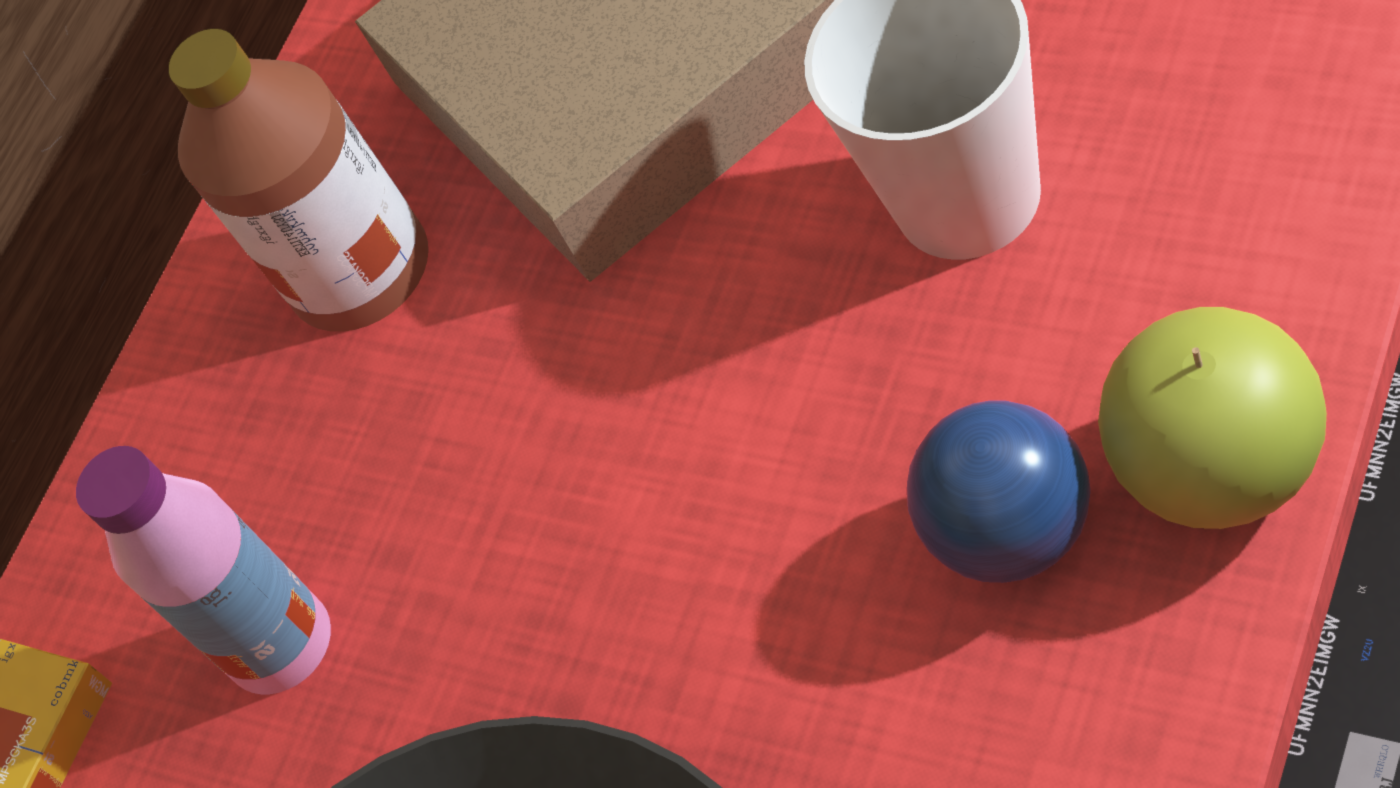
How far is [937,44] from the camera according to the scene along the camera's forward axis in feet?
3.22

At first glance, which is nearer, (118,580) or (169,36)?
(118,580)

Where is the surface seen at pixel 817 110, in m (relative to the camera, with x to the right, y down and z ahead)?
(0.052, -0.125, 1.059)

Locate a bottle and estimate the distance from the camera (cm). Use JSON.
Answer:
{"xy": [205, 571], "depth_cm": 90.9}

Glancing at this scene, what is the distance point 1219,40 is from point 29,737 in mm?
572

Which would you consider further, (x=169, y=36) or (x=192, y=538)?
(x=169, y=36)

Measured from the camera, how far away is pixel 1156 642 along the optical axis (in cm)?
88.5

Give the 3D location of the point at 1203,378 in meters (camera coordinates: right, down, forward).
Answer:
(0.177, -0.005, 0.849)

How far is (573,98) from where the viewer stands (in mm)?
1039

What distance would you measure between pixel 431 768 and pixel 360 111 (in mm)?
366

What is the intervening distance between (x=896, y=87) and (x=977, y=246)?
0.07 metres

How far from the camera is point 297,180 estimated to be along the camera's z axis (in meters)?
0.99

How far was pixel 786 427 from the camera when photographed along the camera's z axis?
0.98m

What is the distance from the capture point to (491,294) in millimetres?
1060

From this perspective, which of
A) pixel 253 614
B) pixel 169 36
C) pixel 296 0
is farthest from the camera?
pixel 296 0

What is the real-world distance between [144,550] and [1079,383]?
366 mm

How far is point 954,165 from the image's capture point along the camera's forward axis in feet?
3.04

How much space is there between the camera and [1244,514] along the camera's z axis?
862 mm
